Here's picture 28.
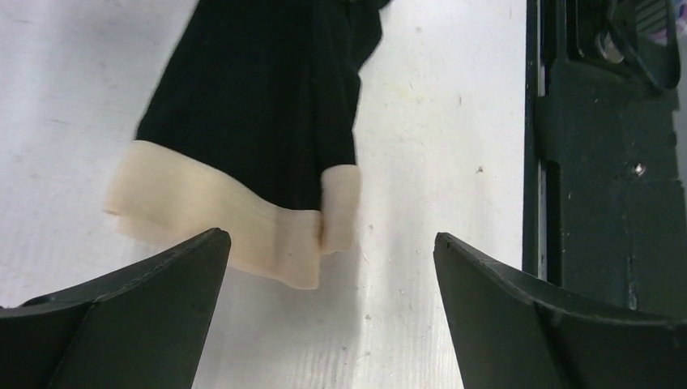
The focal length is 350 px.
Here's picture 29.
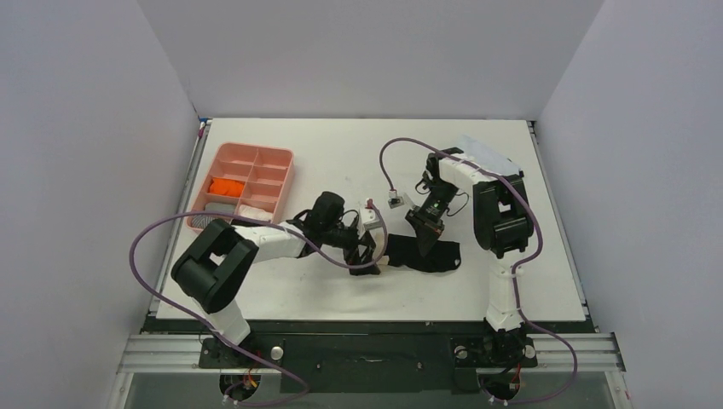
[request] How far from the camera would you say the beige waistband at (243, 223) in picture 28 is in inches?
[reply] 6.7 in
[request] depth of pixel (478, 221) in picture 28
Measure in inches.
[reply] 9.1 in
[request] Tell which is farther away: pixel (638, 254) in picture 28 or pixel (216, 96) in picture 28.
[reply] Pixel (638, 254) in picture 28
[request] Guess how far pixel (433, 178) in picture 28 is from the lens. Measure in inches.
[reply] 8.9 in
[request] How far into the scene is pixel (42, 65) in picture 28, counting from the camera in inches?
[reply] 6.7 in
